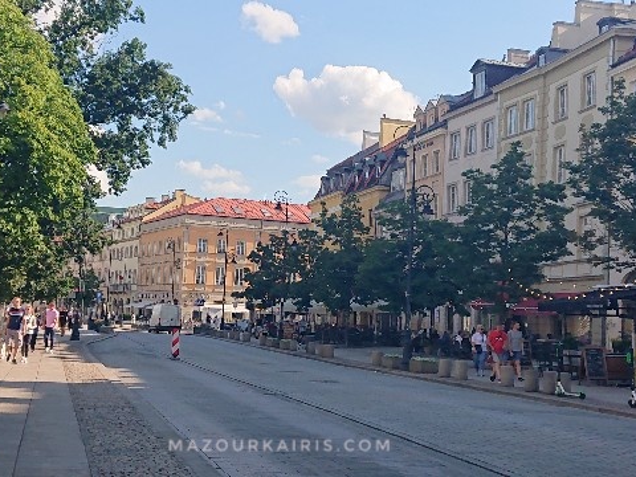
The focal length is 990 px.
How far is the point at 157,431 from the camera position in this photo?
1442 cm

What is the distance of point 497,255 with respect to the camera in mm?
40693

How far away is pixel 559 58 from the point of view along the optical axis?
2041 inches

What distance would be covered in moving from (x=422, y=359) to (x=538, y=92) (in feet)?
77.1

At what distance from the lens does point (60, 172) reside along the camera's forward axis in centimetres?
3532

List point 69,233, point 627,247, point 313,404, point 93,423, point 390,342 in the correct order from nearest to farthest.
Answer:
point 93,423 < point 313,404 < point 627,247 < point 69,233 < point 390,342

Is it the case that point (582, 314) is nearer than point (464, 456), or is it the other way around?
point (464, 456)

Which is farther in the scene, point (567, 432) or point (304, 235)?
point (304, 235)

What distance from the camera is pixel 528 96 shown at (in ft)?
182

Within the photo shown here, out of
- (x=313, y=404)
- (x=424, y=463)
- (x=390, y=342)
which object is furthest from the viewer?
(x=390, y=342)

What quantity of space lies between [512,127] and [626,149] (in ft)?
86.6

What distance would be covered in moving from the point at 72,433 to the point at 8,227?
2334 centimetres

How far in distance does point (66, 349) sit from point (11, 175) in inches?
428

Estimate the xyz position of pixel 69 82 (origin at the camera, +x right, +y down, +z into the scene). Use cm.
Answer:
(-1168, -732, 4592)

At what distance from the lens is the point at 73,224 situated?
46.3 metres

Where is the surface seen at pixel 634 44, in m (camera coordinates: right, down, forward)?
(14.89, -9.15, 47.09)

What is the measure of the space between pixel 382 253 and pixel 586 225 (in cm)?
1004

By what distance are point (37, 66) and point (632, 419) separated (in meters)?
24.3

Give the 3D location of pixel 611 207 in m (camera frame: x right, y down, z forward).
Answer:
(9.16, -0.97, 31.16)

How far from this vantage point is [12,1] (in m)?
39.4

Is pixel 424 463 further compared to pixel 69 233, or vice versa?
pixel 69 233

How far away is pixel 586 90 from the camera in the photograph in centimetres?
4978

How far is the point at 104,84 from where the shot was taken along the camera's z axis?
149ft
